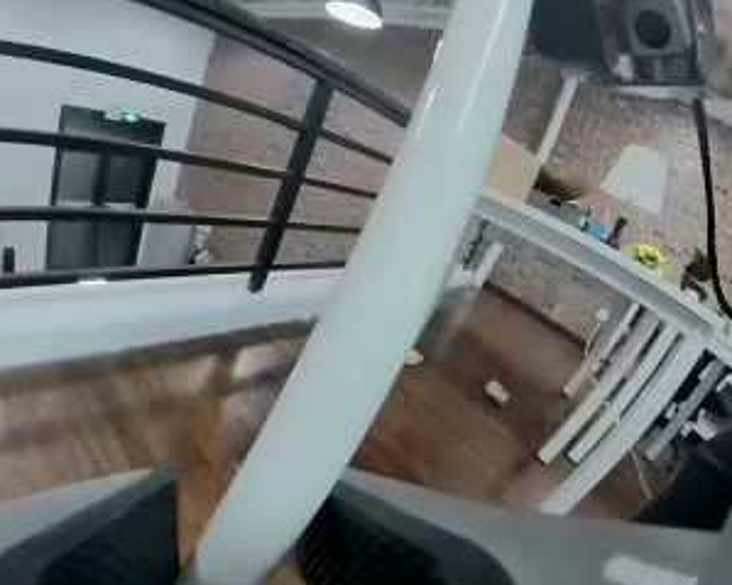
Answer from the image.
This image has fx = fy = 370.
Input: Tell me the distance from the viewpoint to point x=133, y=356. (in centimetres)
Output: 91.1 cm
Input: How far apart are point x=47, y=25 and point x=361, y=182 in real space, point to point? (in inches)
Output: 192.7 in
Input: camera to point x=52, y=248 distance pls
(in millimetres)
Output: 4884 mm
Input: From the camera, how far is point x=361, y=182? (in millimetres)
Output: 4567 mm
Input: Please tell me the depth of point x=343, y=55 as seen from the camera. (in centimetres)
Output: 449.6 cm
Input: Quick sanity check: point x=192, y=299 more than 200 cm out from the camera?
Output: no
